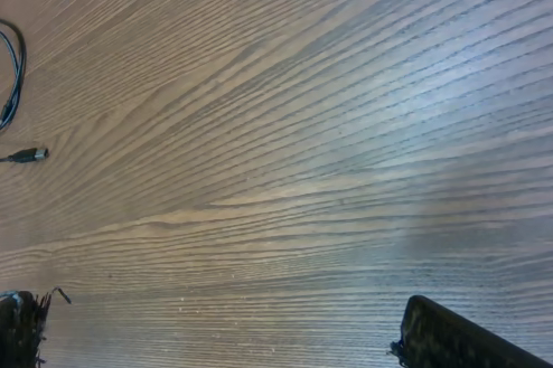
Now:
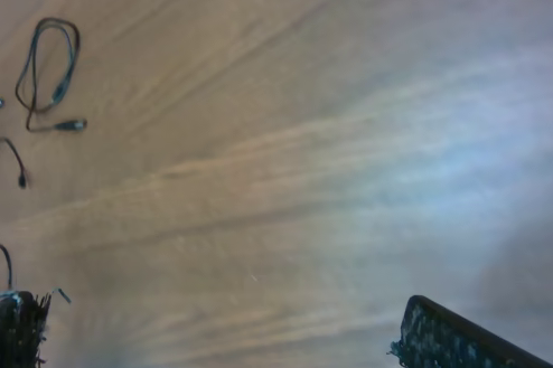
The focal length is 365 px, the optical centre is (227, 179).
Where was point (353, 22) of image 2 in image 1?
[383, 54]
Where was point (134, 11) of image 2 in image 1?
[93, 15]
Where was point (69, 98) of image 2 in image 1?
[22, 120]
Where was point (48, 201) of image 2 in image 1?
[13, 240]
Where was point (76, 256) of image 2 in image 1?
[56, 305]
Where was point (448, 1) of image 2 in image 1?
[510, 36]
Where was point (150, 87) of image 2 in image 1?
[124, 115]
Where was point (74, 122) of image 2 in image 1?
[33, 152]
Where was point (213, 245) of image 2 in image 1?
[220, 308]
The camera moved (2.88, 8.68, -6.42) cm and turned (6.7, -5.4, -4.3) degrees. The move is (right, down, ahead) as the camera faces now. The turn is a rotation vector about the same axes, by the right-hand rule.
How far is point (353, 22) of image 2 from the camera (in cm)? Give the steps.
Same point in image 1: (383, 54)
Lens distortion: small
Without the rotation = (383, 54) rotated by (-6.7, 5.4, 4.3) degrees = (427, 109)
Parallax in y = 109 - 22 = 87 px
Pixels from centre = 109 - 179 = -70 px
Depth = (focal length * move down - pixels from centre * move ahead) / parallax = (365 * 8.68 - (-70) * (-6.42)) / 87 = (3168.2 - 449.4) / 87 = 2718.8 / 87 = 31.3 cm
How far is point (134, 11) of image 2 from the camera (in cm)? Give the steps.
Same point in image 1: (93, 15)
Lens distortion: small
Without the rotation = (93, 15) rotated by (-6.7, 5.4, 4.3) degrees = (146, 60)
Parallax in y = 60 - 11 = 49 px
Pixels from centre = 60 - 179 = -119 px
Depth = (focal length * move down - pixels from centre * move ahead) / parallax = (365 * 8.68 - (-119) * (-6.42)) / 49 = (3168.2 - 763.98) / 49 = 2404.22 / 49 = 49.1 cm
